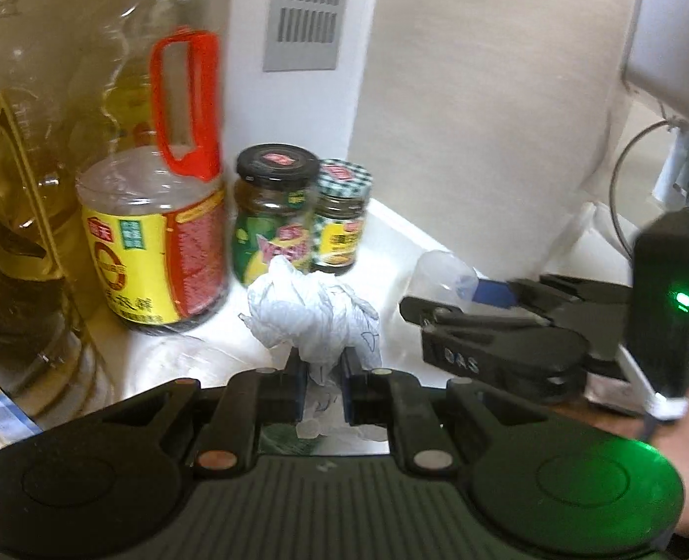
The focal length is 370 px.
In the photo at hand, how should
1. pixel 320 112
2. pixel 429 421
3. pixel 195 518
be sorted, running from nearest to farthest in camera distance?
pixel 195 518 → pixel 429 421 → pixel 320 112

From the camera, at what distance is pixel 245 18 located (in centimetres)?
21.1

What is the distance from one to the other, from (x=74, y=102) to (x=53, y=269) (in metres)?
0.10

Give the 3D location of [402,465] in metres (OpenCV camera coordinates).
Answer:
(0.011, 0.034, 0.061)

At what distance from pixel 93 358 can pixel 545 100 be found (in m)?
0.35

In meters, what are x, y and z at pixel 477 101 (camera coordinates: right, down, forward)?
(0.106, -0.137, 0.250)

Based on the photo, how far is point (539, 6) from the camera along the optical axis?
17.7 centimetres

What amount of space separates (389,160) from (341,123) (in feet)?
0.20

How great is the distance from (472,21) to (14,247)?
34.2 centimetres

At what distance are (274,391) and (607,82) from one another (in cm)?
26.1

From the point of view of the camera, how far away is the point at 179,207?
203mm

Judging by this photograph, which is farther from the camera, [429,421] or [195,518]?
[429,421]

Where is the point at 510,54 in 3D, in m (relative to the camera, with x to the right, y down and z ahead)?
(0.124, -0.163, 0.212)

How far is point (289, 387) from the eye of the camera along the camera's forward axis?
100 millimetres

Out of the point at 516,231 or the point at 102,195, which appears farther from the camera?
the point at 516,231

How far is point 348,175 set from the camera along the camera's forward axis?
12.37 inches

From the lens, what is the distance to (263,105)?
0.27 meters

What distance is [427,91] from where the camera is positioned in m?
0.28

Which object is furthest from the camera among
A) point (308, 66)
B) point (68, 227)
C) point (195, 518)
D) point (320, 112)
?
point (320, 112)

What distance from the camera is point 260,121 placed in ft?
0.92

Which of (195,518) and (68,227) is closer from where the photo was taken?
(195,518)

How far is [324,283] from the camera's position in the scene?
0.501ft

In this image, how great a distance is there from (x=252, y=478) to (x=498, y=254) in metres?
0.28
